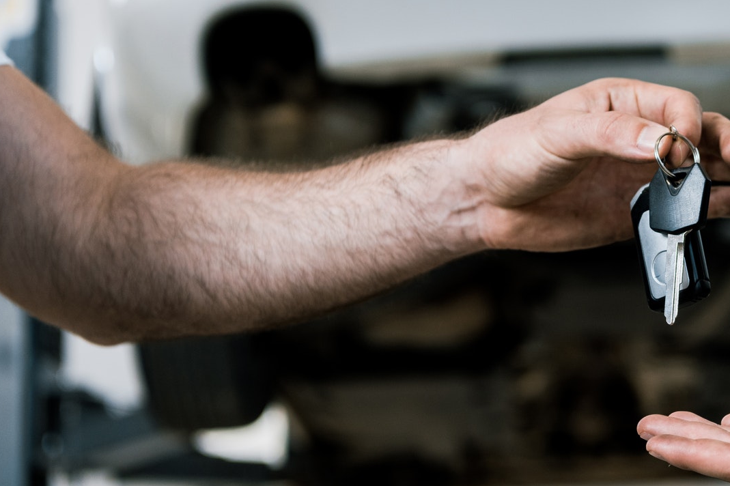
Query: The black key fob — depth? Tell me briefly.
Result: 91.4cm.
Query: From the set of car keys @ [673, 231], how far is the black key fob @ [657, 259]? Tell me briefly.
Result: Roughly 2.2cm.
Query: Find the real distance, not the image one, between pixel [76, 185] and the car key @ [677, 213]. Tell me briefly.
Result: It's about 40.4cm.
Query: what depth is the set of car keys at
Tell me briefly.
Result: The depth is 89.9cm.
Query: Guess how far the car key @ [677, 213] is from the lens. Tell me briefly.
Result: It's roughly 90.0cm from the lens.
